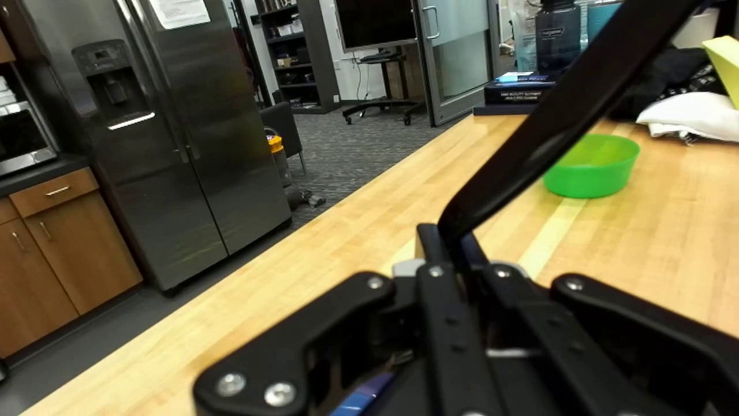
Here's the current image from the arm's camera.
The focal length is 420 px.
Q1. So how far away from us is point (x=35, y=339) in this picture?
A1. 2.13 metres

Q2. So how far away from us is point (x=678, y=326) in this picture?
A2. 0.10 metres

Q3. So how far away from us is point (x=52, y=169) in this picture?
A3. 2.05 metres

Q4. So how far away from us is point (x=342, y=118) in this picture?
A4. 5.50 metres

Q5. So how far away from us is point (x=411, y=281) in this picture?
A5. 0.13 metres

Q6. So how far away from us is point (x=354, y=167) in this picture?
A6. 3.74 metres

